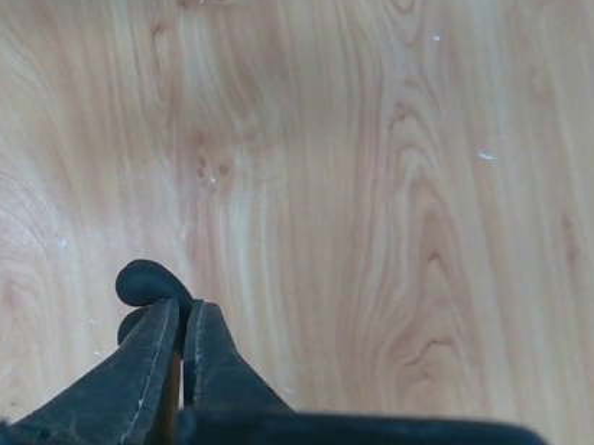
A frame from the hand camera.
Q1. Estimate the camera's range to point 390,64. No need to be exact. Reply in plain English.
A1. Roughly 13in.

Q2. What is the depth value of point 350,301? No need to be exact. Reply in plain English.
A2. Roughly 12in.

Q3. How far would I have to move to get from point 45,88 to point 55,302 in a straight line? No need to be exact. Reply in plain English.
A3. ~4in

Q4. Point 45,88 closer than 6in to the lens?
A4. No.

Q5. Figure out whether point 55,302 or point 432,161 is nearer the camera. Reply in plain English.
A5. That's point 55,302.

